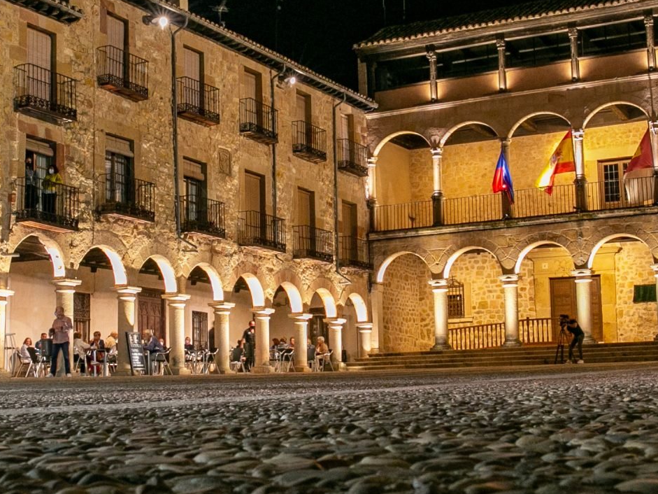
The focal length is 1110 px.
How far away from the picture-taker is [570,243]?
32.0 metres

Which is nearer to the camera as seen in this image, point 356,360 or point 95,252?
point 95,252

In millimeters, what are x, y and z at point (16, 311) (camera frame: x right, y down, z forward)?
(-7256, 1482, 24971)

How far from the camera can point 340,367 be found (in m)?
31.8

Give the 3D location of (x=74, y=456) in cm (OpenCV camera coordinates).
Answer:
(-86, 71, 366)

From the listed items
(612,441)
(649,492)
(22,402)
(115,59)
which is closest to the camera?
(649,492)

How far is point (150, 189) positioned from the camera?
26409mm

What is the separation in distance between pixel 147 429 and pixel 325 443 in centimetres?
131

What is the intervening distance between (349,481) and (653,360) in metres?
25.1

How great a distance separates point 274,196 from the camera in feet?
101

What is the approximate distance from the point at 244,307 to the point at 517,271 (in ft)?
26.0

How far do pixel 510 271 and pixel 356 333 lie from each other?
5.07m

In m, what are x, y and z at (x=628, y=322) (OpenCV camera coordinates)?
(8.47, 2.18, 32.95)

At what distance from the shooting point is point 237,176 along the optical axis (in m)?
29.8

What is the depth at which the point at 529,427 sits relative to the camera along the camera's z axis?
15.7 feet

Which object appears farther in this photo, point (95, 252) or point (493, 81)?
point (493, 81)

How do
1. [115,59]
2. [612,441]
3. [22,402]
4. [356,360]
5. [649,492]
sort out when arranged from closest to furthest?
[649,492], [612,441], [22,402], [115,59], [356,360]

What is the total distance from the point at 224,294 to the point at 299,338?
304 cm

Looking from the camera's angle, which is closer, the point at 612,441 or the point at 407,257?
the point at 612,441

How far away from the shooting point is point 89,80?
2492 cm

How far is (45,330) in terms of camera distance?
25.8 m

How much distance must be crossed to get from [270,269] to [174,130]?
5258 mm

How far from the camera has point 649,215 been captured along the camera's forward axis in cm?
3138
